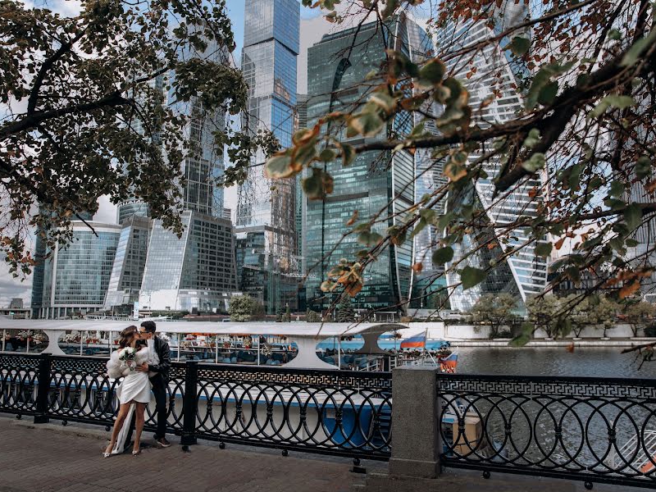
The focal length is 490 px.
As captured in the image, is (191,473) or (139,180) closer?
(191,473)

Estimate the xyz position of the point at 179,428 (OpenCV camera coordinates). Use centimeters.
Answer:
(-231, 285, 774)

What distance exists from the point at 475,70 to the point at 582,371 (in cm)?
3607

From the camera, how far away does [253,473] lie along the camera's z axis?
6.08m

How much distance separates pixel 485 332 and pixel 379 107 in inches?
2998

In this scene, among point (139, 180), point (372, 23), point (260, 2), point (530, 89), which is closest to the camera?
point (530, 89)

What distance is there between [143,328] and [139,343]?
0.81 ft

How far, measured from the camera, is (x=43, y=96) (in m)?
9.87

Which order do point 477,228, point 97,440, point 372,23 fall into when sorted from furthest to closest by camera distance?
point 97,440
point 372,23
point 477,228

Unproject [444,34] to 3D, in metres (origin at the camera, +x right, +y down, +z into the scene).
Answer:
(1.60, -2.92, 6.76)

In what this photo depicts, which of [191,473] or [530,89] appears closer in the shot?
[530,89]

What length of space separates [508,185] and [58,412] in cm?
899

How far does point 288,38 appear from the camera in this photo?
64.2 feet

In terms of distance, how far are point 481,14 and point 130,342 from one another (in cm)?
635

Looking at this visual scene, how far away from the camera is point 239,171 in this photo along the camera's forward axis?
9306 millimetres

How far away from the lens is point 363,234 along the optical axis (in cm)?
244

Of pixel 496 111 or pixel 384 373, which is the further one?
pixel 496 111

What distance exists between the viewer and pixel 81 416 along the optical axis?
27.9ft

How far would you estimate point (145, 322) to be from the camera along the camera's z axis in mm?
7423

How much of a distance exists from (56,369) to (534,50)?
30.7 feet

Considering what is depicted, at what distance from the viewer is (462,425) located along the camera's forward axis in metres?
5.86

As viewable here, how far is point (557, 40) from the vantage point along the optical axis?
629 cm

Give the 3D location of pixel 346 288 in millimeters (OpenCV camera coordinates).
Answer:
(111, 252, 2936)
